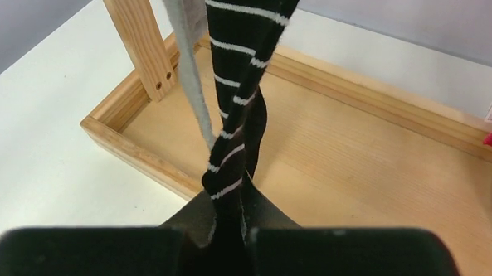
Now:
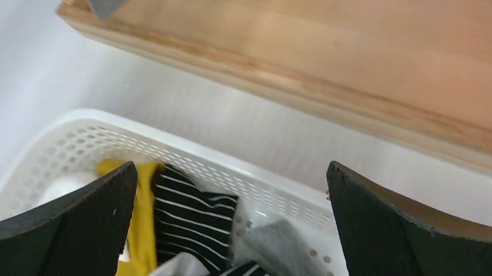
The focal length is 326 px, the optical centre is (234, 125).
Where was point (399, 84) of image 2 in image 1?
hidden
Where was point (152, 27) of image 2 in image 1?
[172, 155]
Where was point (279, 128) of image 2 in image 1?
out of view
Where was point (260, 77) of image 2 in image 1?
hidden
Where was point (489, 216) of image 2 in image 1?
out of view
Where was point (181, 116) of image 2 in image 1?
hidden
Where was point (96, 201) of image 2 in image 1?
on the gripper
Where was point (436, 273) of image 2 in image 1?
on the gripper
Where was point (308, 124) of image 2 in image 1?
out of view
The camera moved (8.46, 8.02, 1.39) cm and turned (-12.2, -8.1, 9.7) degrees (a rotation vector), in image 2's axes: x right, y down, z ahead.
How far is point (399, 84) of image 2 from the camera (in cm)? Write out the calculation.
Same point in image 1: hidden, so can't triangulate
Estimated depth ≈ 29.9 cm
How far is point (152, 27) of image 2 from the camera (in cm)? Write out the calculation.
Same point in image 1: (172, 155)
Lens distortion: small
Corrected for the turn = (172, 155) rotated by (12.2, 8.1, -9.7) degrees = (219, 92)
Parallax in x = 219 − 152 = 67 px
Pixels from centre = 219 − 234 = -15 px
Depth = (focal length × move right − pixels from centre × move ahead) / parallax = (326 × 8.46 − (-15) × 1.39) / 67 = (2757.96 − (-20.85)) / 67 = 2778.81 / 67 = 41.5 cm
